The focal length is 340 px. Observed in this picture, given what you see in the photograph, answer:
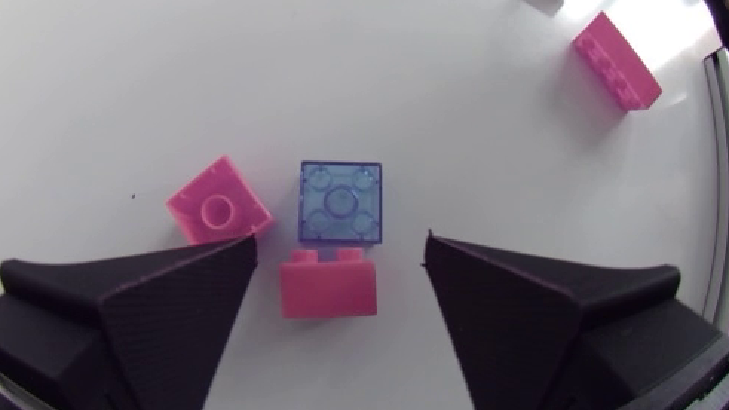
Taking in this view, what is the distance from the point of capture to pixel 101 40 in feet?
0.459

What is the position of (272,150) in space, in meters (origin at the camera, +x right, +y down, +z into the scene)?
(-0.041, -0.023, 0.144)

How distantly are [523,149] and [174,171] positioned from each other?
17.0 cm

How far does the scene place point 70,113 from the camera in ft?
0.436

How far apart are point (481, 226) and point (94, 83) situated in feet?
0.723

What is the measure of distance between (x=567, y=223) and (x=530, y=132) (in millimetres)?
52

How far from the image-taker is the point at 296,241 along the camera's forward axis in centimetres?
14.0

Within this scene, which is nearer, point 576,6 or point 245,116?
point 245,116

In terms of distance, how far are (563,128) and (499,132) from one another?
45 mm

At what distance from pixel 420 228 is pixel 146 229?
125 mm

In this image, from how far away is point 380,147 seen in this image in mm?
149

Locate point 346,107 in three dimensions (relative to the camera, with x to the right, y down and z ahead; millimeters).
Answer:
(-8, -44, 150)

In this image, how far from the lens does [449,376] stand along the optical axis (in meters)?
0.139

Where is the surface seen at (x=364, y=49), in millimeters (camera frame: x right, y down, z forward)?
(1, -76, 155)

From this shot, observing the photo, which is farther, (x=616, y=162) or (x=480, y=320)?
(x=616, y=162)

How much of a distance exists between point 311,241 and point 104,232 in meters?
0.106

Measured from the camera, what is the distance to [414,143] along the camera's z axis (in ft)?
0.496

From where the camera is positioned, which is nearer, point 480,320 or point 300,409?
point 480,320

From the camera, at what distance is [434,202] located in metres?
0.148

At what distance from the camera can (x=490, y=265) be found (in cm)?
8.0

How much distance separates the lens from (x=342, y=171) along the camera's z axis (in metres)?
0.128

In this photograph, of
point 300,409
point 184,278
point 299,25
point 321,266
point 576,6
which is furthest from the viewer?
point 576,6

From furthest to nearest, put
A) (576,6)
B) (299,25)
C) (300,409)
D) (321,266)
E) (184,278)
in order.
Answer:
1. (576,6)
2. (299,25)
3. (300,409)
4. (321,266)
5. (184,278)
